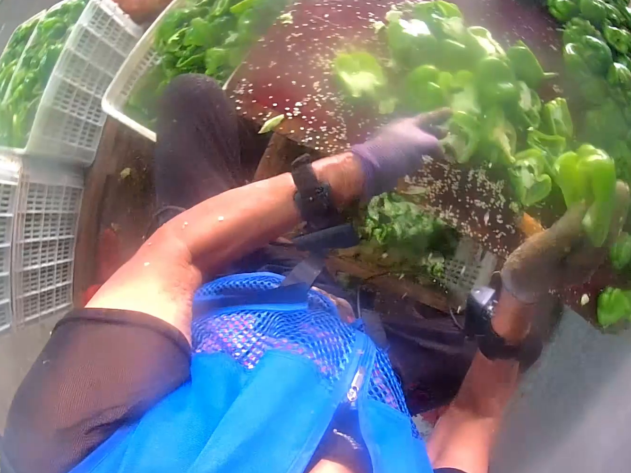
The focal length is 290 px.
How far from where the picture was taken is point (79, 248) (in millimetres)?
660

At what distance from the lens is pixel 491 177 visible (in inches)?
16.93

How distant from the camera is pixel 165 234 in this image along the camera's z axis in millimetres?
258

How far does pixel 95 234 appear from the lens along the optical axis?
2.269ft

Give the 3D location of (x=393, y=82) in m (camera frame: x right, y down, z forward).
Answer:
(0.130, -0.258, 0.426)

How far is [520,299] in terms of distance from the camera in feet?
0.749

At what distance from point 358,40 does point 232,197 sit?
0.383m

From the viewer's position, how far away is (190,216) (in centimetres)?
27.1

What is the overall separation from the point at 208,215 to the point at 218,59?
0.497 m

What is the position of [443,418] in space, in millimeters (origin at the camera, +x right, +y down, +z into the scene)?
(172, 246, 307)

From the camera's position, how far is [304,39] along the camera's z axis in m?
0.433

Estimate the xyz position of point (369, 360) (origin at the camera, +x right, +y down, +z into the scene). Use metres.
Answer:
(0.049, 0.112, 0.244)

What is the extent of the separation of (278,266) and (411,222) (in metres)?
0.453

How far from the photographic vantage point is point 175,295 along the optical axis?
220 millimetres

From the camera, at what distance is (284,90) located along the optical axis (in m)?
0.438
